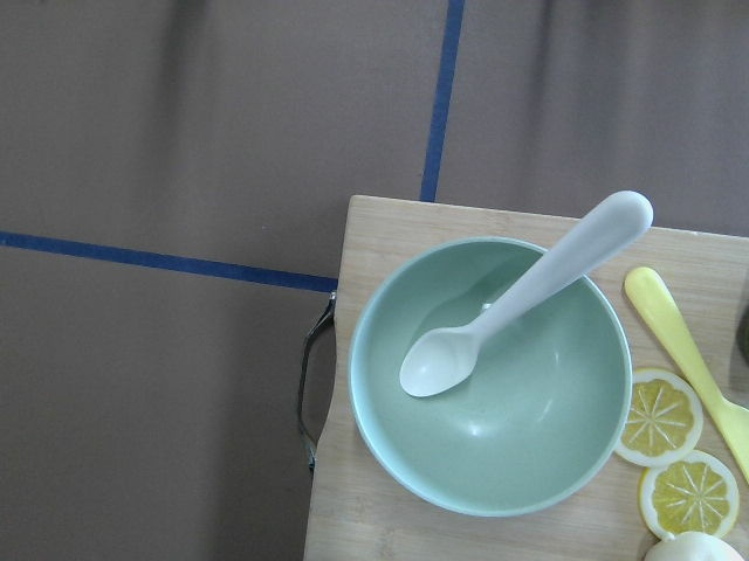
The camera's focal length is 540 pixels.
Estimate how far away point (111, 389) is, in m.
0.371
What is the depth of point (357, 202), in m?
0.342
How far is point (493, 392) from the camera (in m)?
0.314
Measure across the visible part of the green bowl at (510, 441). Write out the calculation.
Actual span ≈ 13.4 cm
Opposite edges: (490, 239), (490, 516)
Span in pixels = 516 − 239 = 277 px
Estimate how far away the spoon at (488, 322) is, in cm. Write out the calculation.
Actual span ≈ 16.1 cm
Opposite edges: (402, 387), (649, 203)
Span in pixels = √((649 − 402)² + (387 − 203)²) = 308 px
Distance from the camera = focal length × actual span ÷ span in pixels = 540 × 16.1 ÷ 308 = 28.2 cm
